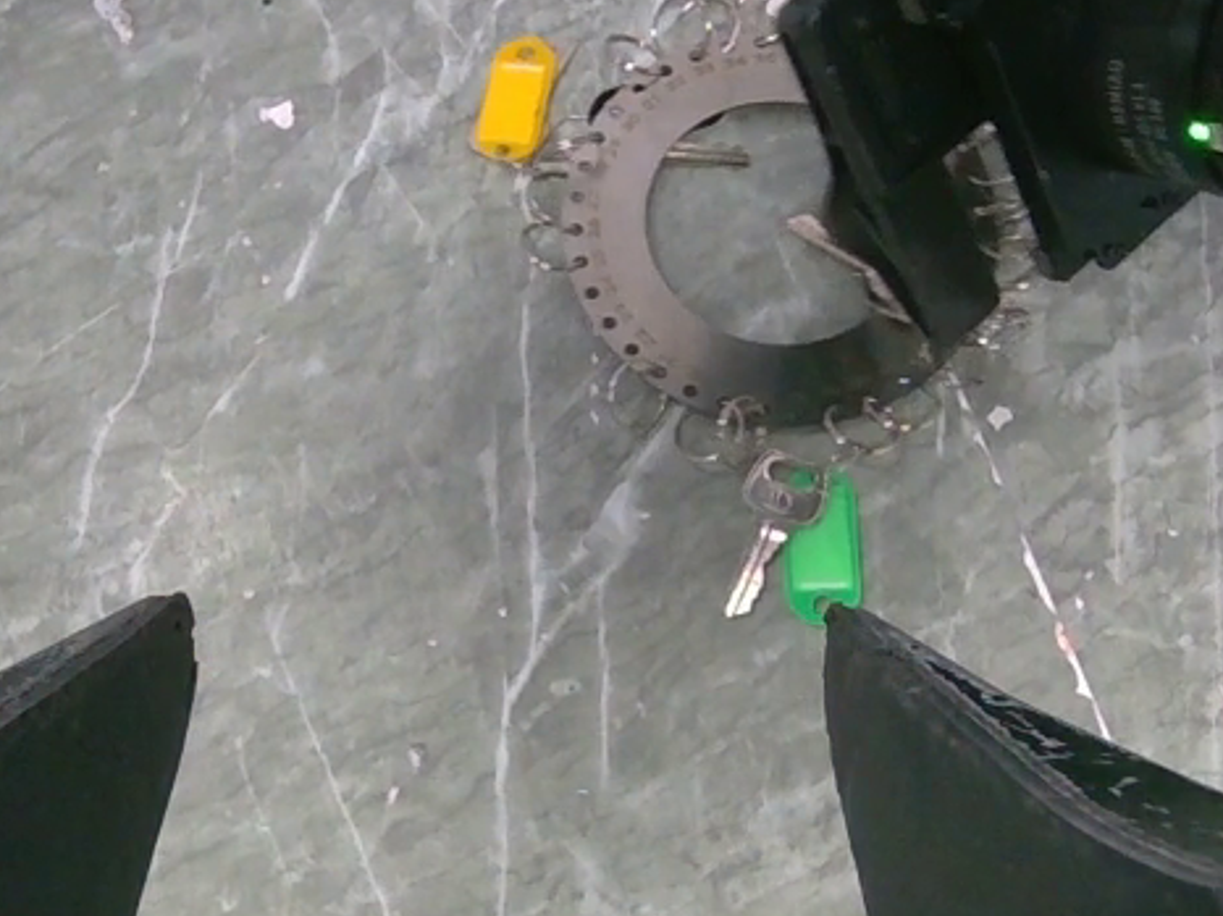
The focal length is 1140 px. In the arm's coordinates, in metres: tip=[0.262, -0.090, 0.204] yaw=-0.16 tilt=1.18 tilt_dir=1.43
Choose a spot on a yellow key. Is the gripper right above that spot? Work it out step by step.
Yellow key: pixel (526, 64)
Going straight down, the gripper lands at: (557, 741)
Offset right in the picture: about -0.012 m
Offset up in the picture: about 0.225 m
Picture right, in the arm's axes = (cos(yaw), sin(yaw)) = (cos(-0.16), sin(-0.16)) = (0.987, -0.159)
Picture up, in the arm's axes = (-sin(yaw), cos(yaw)) = (0.159, 0.987)
Move = offset right * picture right + offset up * picture up = -0.012 * (0.987, -0.159) + 0.225 * (0.159, 0.987) = (0.024, 0.224) m
New position = tip + move = (0.262, -0.090) + (0.024, 0.224) = (0.286, 0.134) m
Distance to move = sqrt(0.024^2 + 0.224^2) = 0.225 m
Lined up (within 0.02 m)? 0.225 >= 0.02, so no
